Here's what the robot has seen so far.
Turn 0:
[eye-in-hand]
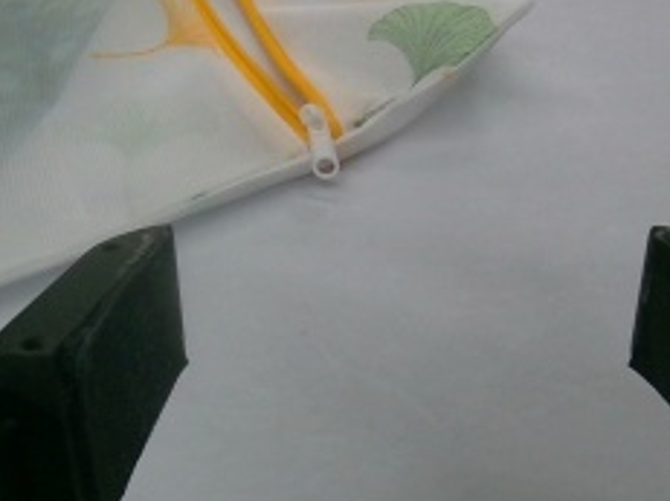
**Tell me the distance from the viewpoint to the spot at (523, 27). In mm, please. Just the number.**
242

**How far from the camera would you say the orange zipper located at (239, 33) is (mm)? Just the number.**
253

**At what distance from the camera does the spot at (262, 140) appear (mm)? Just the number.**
213

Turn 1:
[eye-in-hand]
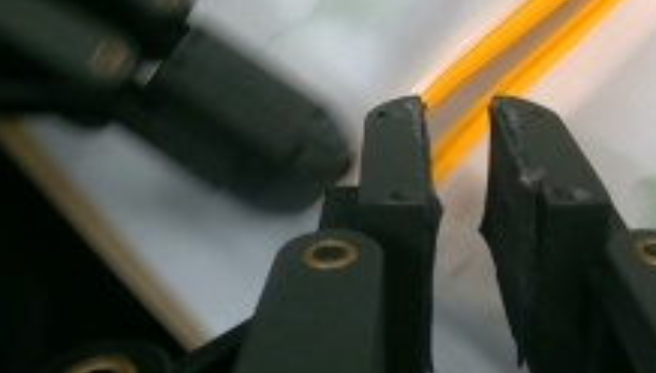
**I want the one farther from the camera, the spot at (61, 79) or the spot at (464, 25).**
spot at (464, 25)

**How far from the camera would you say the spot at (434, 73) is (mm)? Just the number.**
152

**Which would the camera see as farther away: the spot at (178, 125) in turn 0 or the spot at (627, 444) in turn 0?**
spot at (178, 125) in turn 0

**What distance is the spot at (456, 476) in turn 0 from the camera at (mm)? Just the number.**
143

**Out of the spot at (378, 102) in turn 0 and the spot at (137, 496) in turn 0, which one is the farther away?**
spot at (378, 102) in turn 0

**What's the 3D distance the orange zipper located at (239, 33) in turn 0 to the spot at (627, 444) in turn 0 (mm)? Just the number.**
202

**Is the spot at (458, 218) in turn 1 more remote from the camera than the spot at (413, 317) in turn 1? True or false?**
true

